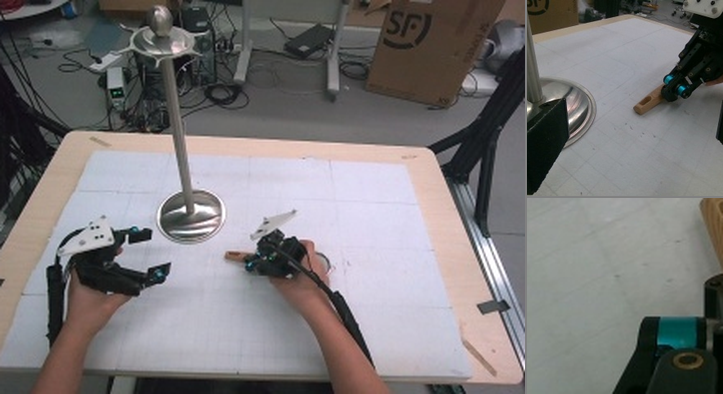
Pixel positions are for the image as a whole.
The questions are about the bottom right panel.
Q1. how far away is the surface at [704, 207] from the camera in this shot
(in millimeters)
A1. 117 mm

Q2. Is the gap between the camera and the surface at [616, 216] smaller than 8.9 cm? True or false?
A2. false

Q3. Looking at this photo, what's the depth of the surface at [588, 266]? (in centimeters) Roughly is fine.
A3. 14 cm

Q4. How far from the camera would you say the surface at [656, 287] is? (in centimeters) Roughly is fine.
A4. 13 cm

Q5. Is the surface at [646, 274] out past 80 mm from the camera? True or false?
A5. true

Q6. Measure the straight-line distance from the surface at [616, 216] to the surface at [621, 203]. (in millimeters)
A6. 6 mm

